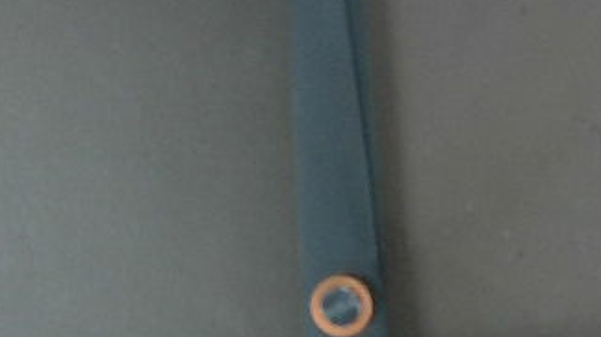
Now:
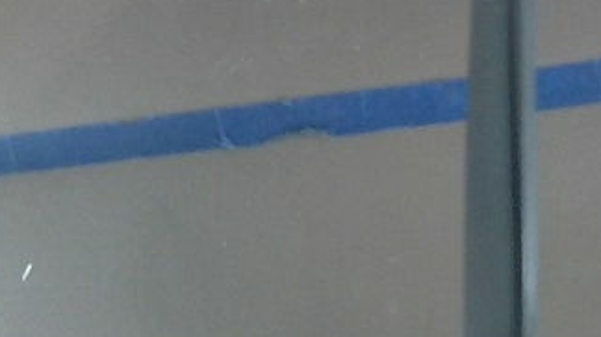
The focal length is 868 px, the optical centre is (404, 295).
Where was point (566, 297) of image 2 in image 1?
[509, 35]
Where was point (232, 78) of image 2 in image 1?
out of view
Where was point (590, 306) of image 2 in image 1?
[545, 51]
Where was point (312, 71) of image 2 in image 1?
out of view
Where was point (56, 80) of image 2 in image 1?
out of view
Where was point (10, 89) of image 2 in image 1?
out of view
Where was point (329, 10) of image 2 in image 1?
out of view
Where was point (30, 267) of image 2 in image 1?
out of view
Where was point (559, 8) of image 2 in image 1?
out of view
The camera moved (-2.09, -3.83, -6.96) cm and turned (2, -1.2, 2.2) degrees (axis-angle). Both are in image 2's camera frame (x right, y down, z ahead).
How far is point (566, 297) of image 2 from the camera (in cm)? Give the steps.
In image 1: (509, 35)
Lens distortion: small
With the camera's turn undone = (509, 35) rotated by (-2, 1.2, -2.2) degrees = (517, 63)
Shift in y = 63 - 297 = -234 px
Pixels from centre = 63 - 295 = -232 px
Depth = (focal length * move down - pixels from centre * move ahead) / shift = (868 * (-3.83) - (-232) * (-6.96)) / (-234) = (-3324.44 - 1614.72) / (-234) = -4939.16 / (-234) = 21.1 cm
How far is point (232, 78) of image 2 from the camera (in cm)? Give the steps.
In image 1: out of view, so can't triangulate
Depth by eye ~ 20.9 cm
